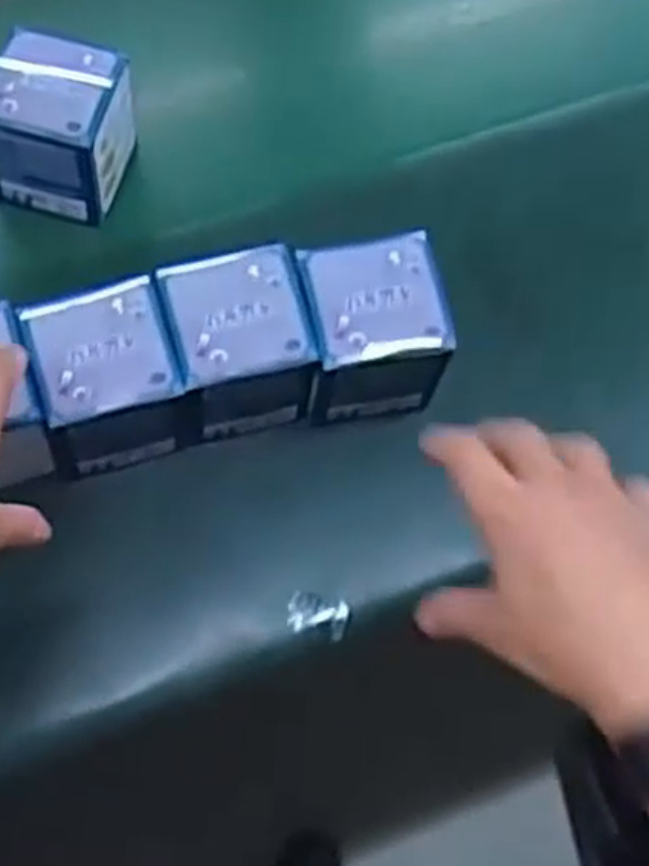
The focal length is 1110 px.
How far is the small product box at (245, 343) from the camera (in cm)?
68.4
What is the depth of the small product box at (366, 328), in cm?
69.7
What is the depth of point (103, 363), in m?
0.64
